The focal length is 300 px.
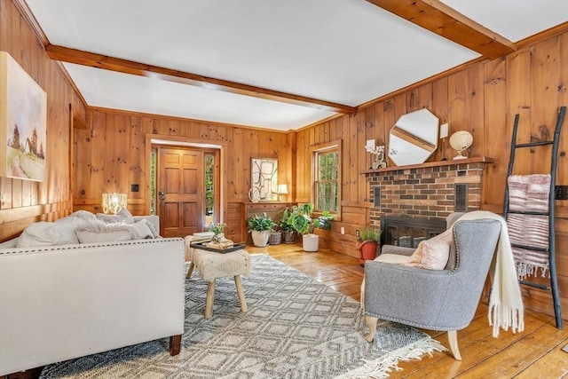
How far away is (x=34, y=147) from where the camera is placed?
7.73ft

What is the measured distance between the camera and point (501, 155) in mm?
2859

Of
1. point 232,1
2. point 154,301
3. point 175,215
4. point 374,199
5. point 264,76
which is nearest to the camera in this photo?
point 154,301

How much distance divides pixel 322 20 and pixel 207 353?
2.58 meters

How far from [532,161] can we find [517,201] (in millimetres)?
400

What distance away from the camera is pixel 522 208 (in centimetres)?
255

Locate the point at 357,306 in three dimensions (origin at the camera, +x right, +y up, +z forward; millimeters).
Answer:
(656, -1049, 2654)

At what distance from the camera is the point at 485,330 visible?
223 centimetres

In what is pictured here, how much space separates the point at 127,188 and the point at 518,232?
5.36 m

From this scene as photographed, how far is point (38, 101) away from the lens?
2.43 m

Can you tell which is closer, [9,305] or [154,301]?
[9,305]

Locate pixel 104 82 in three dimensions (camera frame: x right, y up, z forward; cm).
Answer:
(-227, 136, 375)

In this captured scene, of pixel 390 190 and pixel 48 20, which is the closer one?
pixel 48 20

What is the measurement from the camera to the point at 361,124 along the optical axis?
4.62 meters

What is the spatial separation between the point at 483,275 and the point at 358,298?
1.26 m

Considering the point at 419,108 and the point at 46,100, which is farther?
the point at 419,108

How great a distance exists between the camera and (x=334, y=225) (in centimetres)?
516

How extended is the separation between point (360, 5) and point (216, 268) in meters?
2.31

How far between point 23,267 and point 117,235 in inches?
17.8

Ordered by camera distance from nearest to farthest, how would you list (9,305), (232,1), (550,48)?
1. (9,305)
2. (232,1)
3. (550,48)

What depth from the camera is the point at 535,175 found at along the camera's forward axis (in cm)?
246

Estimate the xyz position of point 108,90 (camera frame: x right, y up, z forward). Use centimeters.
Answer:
(-239, 135, 404)

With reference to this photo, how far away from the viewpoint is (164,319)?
1.80 m
